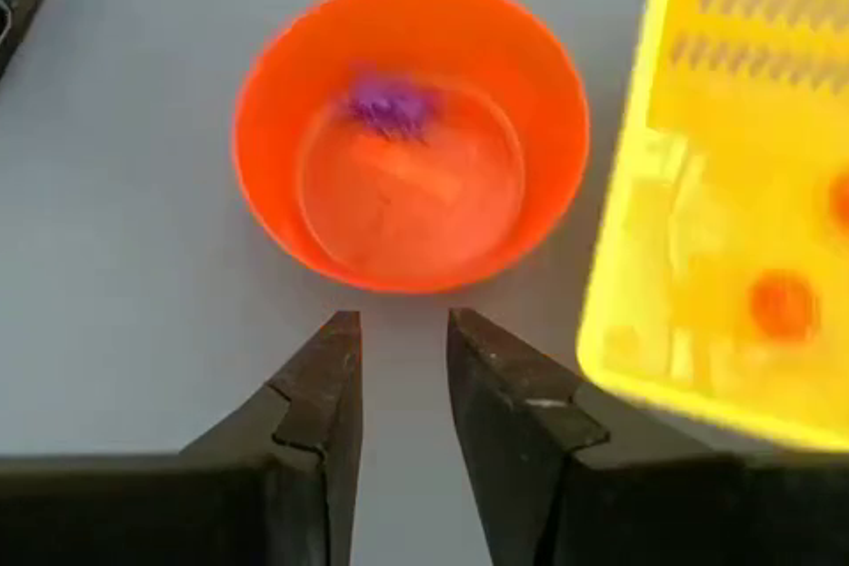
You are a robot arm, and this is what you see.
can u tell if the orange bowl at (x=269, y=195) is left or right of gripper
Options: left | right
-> left
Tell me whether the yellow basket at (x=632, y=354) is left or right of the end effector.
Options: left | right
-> right
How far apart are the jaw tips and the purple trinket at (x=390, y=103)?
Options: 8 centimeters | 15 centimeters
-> 15 centimeters
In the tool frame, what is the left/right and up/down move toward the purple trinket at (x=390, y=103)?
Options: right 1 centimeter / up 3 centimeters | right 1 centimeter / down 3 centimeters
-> right 1 centimeter / up 3 centimeters
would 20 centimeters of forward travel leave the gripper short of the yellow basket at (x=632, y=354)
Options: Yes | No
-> No
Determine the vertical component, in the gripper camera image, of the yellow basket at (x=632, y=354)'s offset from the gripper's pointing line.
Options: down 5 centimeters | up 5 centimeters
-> down 5 centimeters
